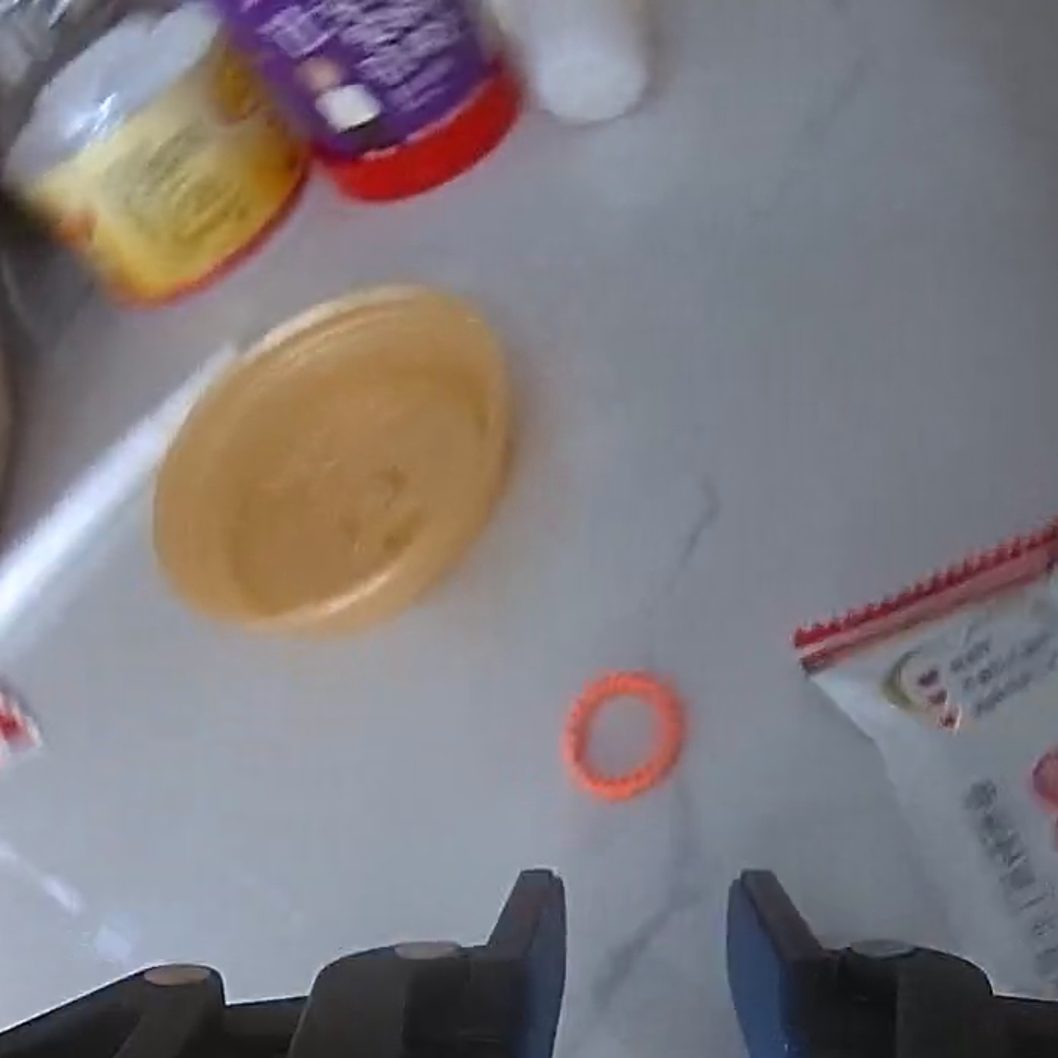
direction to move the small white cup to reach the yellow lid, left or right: left
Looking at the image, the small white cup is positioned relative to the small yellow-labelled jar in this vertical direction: up.
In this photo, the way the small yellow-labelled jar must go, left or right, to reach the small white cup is right.
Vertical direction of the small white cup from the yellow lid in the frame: up
